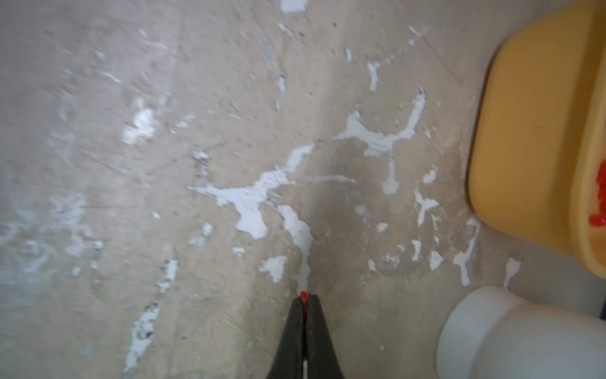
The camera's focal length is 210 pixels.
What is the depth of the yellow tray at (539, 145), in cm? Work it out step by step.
Real span ≈ 13.1 cm
Edge pixels: (537, 21), (537, 243)
Span in the image = 243 − 21 = 222 px
Distance from the camera = focal length × real span / span in the image = 210 × 13.1 / 222 = 12.4 cm
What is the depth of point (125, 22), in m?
0.095
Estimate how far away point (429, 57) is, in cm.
14.4
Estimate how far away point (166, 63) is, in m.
0.101
